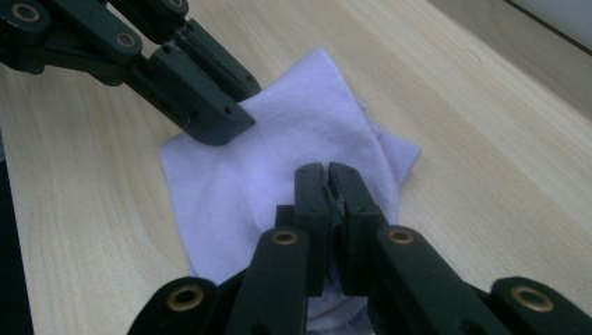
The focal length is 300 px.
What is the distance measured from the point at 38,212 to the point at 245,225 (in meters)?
0.104

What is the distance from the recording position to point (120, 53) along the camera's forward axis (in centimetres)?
8.8

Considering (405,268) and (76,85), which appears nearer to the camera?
(405,268)

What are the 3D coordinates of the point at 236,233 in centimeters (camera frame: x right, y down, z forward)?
(-1.9, 2.1, 9.6)

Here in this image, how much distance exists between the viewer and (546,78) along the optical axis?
0.459 ft

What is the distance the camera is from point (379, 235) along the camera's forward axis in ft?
0.221

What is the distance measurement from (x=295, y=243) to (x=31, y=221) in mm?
134

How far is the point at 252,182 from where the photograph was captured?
0.101m

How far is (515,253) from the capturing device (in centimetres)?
11.0

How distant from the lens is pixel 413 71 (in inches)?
5.83

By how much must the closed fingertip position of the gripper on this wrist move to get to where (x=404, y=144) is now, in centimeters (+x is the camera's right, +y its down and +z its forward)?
(3.5, -1.6, 1.1)

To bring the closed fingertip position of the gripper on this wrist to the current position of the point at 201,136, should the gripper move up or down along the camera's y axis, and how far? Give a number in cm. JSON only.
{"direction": "up", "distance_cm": 1.9}

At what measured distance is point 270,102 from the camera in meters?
0.103

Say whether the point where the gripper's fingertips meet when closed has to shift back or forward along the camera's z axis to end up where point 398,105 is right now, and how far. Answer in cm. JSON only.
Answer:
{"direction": "forward", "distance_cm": 2.8}

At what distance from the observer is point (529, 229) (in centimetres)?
11.3

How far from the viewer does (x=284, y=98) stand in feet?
0.335

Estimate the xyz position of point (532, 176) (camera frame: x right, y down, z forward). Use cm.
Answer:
(9.5, 0.4, 12.1)

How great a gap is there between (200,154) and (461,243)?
10.6 centimetres

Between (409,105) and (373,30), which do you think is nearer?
(409,105)

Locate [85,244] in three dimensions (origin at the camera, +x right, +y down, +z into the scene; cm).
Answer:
(-8.7, 3.2, 12.5)

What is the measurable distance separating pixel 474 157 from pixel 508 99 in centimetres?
3.6

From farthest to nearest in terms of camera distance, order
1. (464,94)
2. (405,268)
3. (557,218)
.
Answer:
(464,94) → (557,218) → (405,268)

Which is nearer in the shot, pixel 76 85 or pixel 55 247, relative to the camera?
pixel 55 247

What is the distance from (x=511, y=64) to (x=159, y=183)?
174mm

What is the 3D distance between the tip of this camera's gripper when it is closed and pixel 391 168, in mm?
30

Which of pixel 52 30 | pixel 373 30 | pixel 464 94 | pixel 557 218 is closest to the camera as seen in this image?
pixel 52 30

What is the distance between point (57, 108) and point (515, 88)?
0.227 meters
